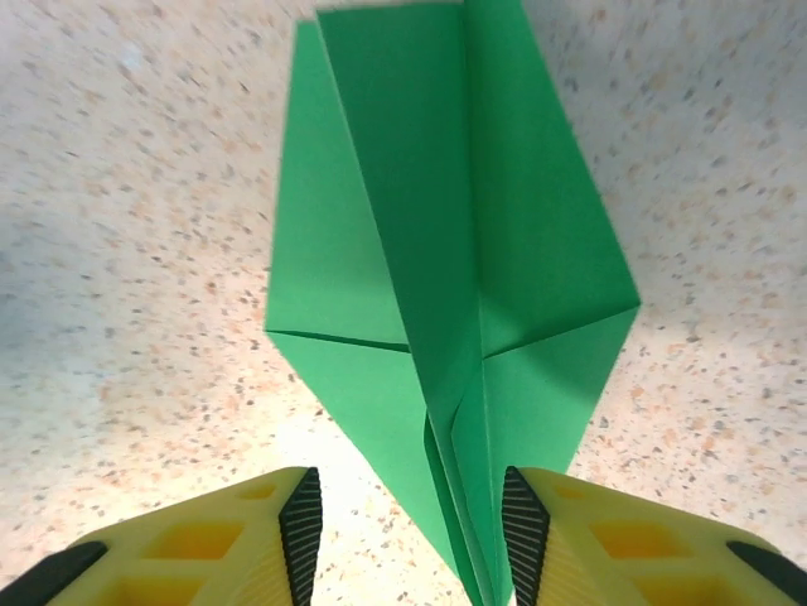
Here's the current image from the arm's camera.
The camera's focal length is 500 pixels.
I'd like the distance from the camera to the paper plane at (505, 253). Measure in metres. 0.138 metres
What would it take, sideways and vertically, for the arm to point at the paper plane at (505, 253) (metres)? 0.026 metres right; 0.025 metres up
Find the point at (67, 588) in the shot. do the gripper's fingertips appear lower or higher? higher
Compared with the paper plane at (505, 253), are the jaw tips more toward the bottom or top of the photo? bottom
